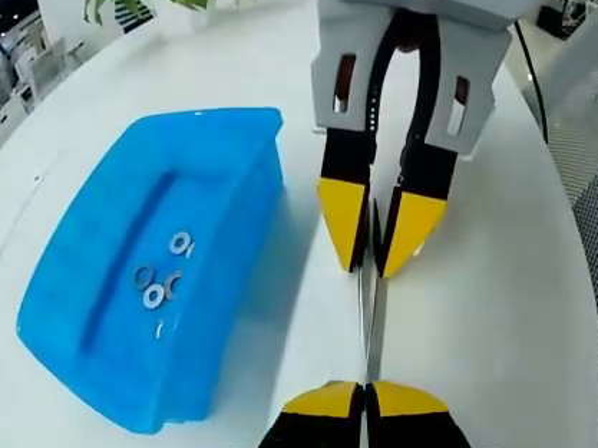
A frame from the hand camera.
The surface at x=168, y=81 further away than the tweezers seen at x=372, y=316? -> Yes
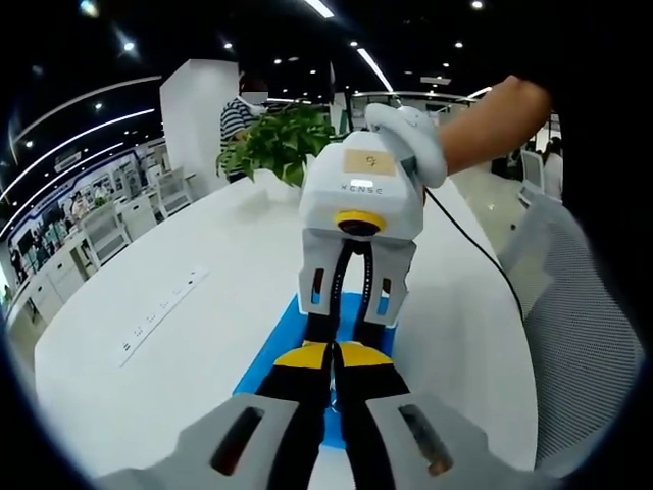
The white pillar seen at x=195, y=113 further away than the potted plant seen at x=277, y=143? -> Yes
